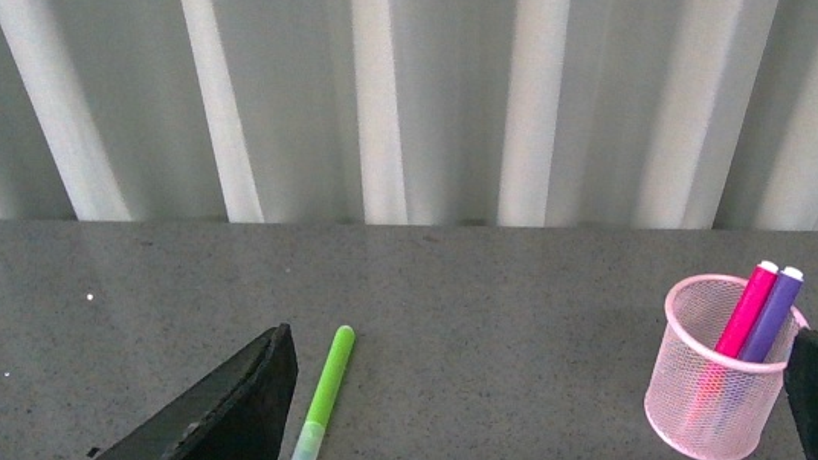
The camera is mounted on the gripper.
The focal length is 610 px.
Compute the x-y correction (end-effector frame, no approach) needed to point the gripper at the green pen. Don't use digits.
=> left twelve centimetres, then down twenty-five centimetres
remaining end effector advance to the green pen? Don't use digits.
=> twenty centimetres
